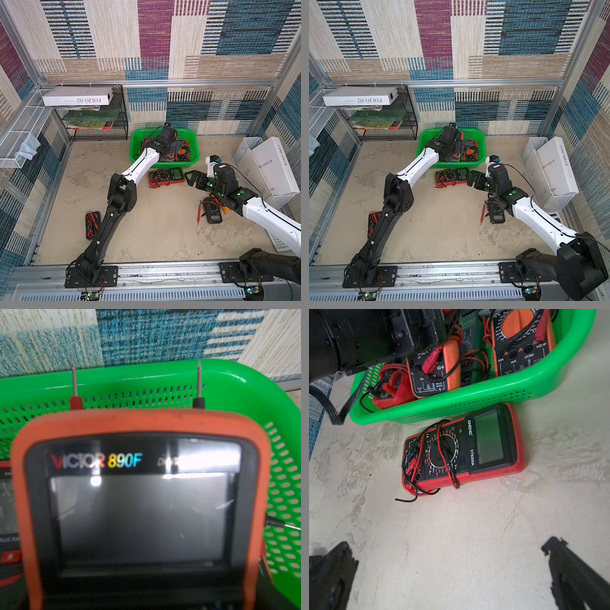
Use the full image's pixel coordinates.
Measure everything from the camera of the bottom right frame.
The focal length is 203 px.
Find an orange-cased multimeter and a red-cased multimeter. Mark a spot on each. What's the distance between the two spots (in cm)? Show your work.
Orange-cased multimeter: pixel (438, 372), depth ≈ 25.3 cm
Red-cased multimeter: pixel (461, 451), depth ≈ 27.7 cm
Difference in the image plane ≈ 9.8 cm
Depth difference = 27.7 − 25.3 = 2.4 cm
Straight-line distance = √(difference in the image plane² + depth difference²) = √(9.8² + 2.4²) = 10.1 cm
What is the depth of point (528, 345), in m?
0.26
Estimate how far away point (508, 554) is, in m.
0.24
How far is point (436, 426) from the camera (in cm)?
32.4
